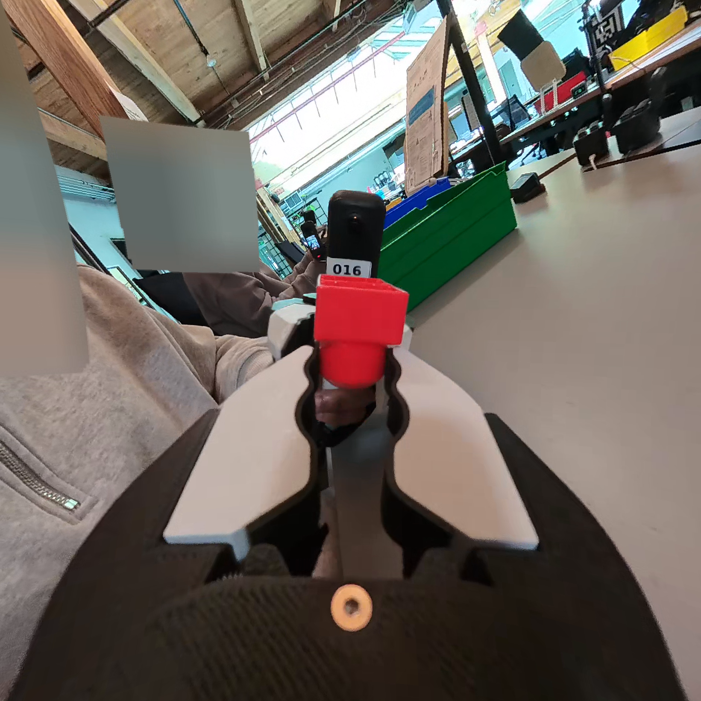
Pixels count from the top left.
[request] Which one's nearer, the spot at pixel (356, 573) or the spot at pixel (233, 398)?
[reply] The spot at pixel (233, 398)
[request] How far do you reckon the spot at pixel (280, 661) is from the spot at pixel (556, 120)?
[reply] 3238 mm
[request] Camera distance of the spot at pixel (556, 120)?
[reply] 2459 mm
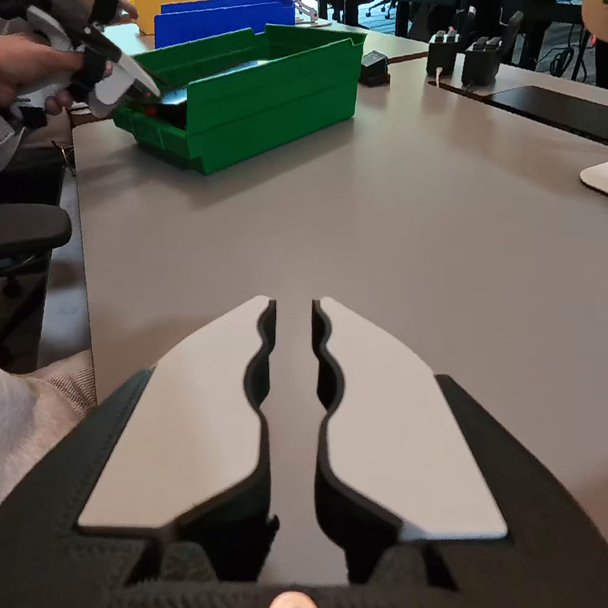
[request] Which one's nearer, the spot at pixel (359, 166) or the spot at pixel (202, 340)?
[reply] The spot at pixel (202, 340)
[request] How far do you reckon the spot at pixel (202, 340) is from the spot at pixel (91, 145)?
[reply] 653 mm
[request] Camera distance of the spot at pixel (526, 302)?
[reply] 311 mm
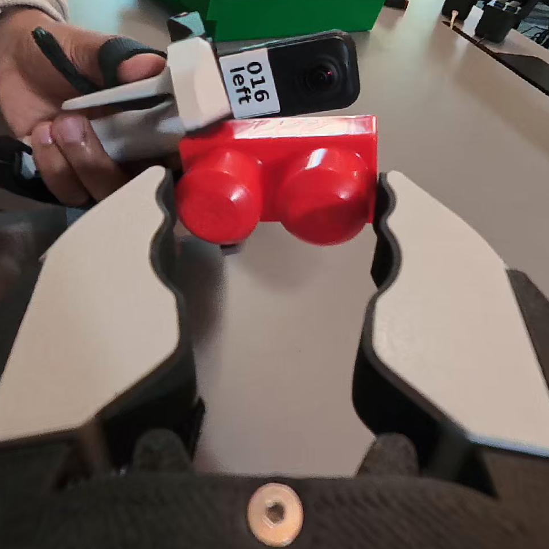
[request] Which one's nearer, the spot at pixel (165, 400) or the spot at pixel (523, 175)?
[reply] The spot at pixel (165, 400)
[request] How far do you reckon the spot at pixel (211, 366) is from the spot at pixel (21, 544)?
[reply] 167 mm
[request] Camera distance of the spot at pixel (211, 366)?
[reply] 220 mm
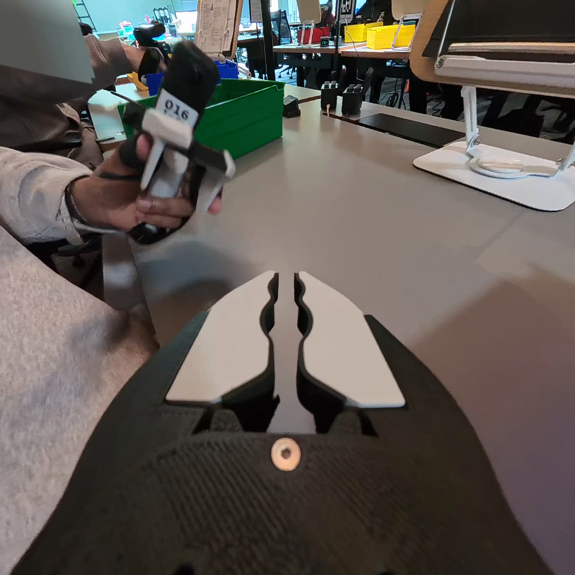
[request] Which one's nearer, the spot at pixel (292, 29) or the spot at pixel (330, 58)?
[reply] The spot at pixel (330, 58)
[request] How far do you reckon the spot at pixel (330, 58) is from the spot at pixel (531, 228)?
[reply] 2595 mm
[request] Camera distance of the spot at pixel (367, 367)?
[reply] 75 mm
